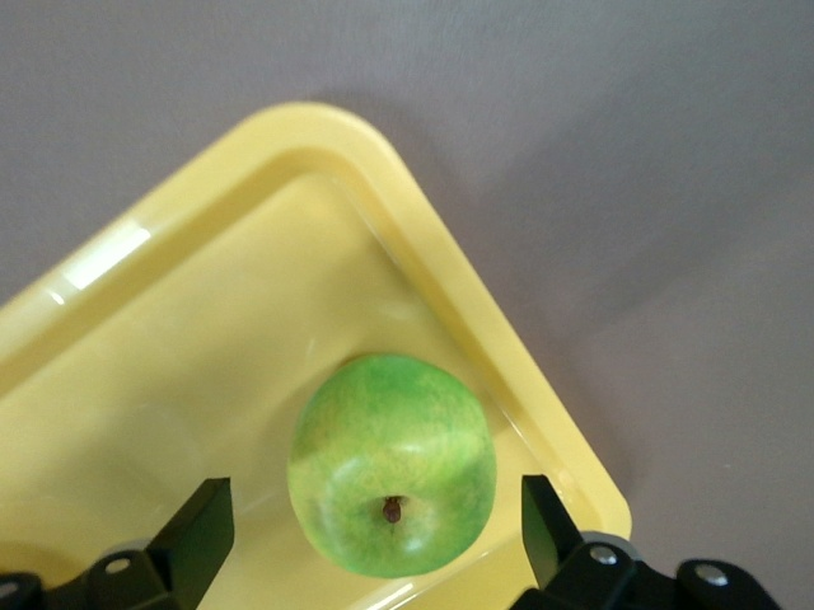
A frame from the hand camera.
What's the planar correction from the current tool axis to the tray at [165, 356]? Use a full sentence. -> Pointing the fingers straight at the tray calls for a shift of 9.3 centimeters left and 3.3 centimeters up.
Sideways and up-down adjustment to point the claw at the green apple? Use a full sentence. -> The planar move that aligns the end effector with the green apple is 0.5 centimeters right and 1.0 centimeters up.
Quick one: depth of the green apple? Tell me briefly. -> The depth of the green apple is 16.1 centimeters.
